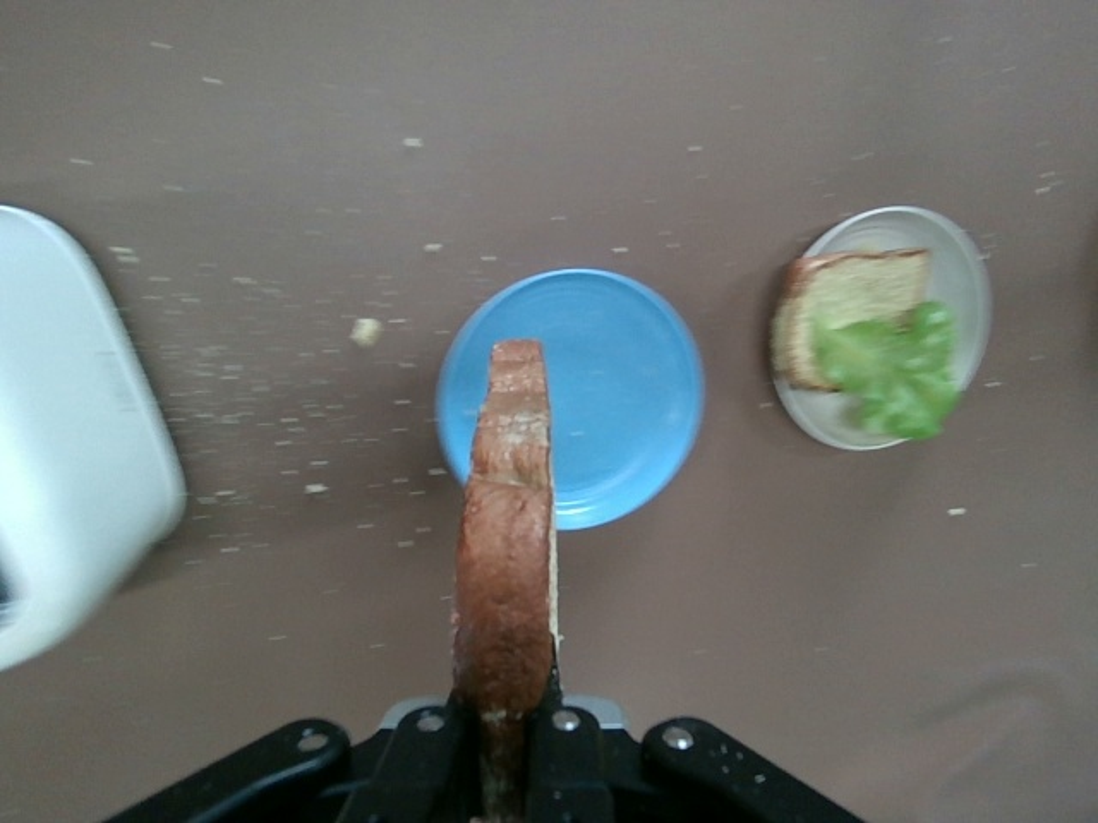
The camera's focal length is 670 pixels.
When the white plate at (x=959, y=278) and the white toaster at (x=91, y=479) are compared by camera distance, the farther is the white plate.
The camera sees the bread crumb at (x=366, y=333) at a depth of 0.468 m.
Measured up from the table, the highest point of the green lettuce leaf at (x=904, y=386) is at 0.058 m.
